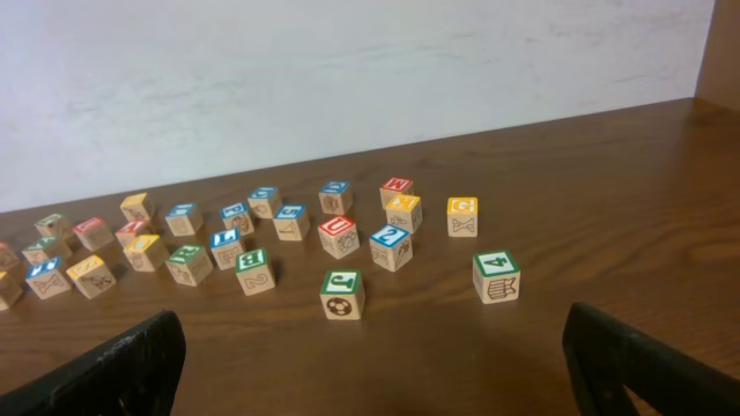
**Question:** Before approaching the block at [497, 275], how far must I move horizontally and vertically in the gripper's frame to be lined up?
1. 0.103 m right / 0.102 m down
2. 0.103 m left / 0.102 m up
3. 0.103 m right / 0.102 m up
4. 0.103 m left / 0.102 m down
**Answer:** 1

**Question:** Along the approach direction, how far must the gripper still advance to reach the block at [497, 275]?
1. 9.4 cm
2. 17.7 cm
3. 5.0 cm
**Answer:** 2

